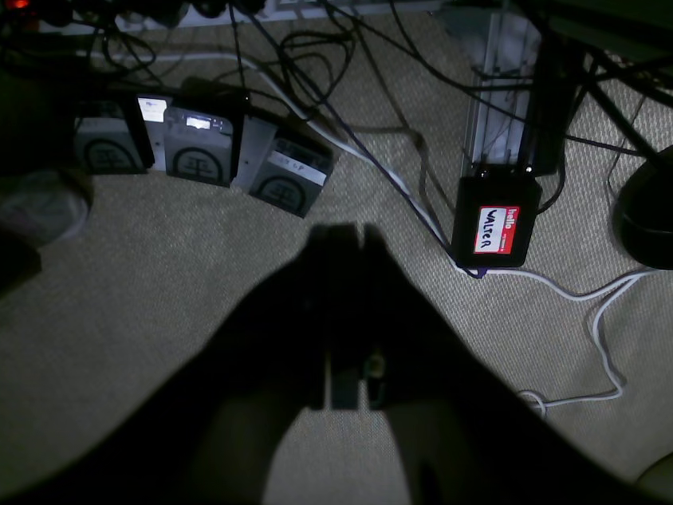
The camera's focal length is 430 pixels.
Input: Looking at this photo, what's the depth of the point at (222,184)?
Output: 58.1 centimetres.
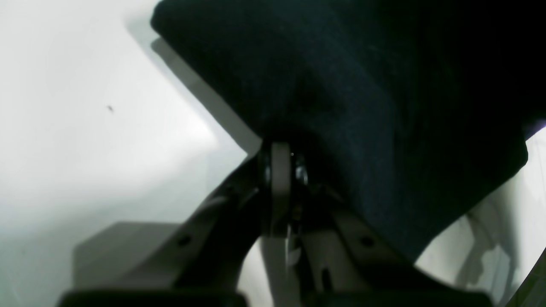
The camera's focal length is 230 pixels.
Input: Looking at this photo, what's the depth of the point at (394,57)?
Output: 13.8 centimetres.
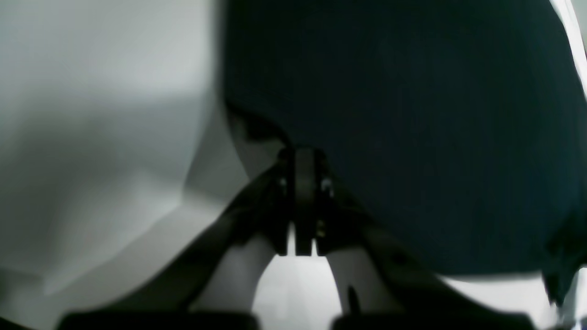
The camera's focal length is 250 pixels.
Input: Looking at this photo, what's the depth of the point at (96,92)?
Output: 16.2 centimetres.
